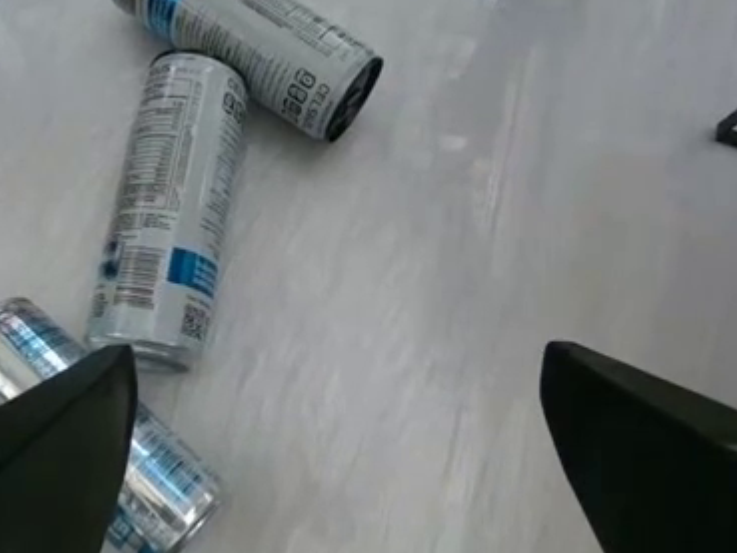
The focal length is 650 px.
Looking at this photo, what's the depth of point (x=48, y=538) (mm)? roughly 70mm
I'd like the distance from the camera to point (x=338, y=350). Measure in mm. roughly 346mm
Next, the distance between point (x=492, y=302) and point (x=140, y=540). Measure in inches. roughly 8.6in
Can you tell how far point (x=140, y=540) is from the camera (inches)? roughly 10.4in
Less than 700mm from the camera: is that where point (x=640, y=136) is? yes
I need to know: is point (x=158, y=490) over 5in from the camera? yes
